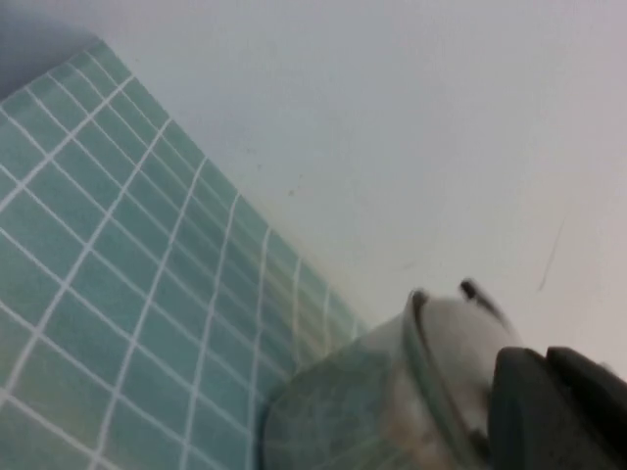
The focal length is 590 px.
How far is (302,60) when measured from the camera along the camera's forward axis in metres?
0.38

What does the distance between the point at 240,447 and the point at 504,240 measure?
0.993 feet

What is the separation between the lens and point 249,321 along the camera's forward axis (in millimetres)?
315

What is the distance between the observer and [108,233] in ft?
0.84

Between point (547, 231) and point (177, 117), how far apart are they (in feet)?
0.97

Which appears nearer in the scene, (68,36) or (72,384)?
(72,384)

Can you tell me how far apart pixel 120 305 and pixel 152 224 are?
0.07 metres

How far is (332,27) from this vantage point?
0.37m

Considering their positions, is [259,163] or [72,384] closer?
[72,384]

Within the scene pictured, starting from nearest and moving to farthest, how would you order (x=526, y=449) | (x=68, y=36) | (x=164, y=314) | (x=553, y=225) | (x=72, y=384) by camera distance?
(x=526, y=449), (x=72, y=384), (x=164, y=314), (x=68, y=36), (x=553, y=225)

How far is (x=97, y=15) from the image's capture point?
0.35 meters

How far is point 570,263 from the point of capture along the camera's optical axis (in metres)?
0.49

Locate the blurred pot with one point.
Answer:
[362, 412]

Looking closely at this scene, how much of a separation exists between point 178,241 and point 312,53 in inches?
6.07

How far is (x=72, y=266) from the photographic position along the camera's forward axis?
0.22 m

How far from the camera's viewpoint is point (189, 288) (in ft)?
0.93

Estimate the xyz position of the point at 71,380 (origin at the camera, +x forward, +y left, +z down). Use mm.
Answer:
(191, 76, 44)

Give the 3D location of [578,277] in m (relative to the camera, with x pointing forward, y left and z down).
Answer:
(0.502, -0.226, 0.029)
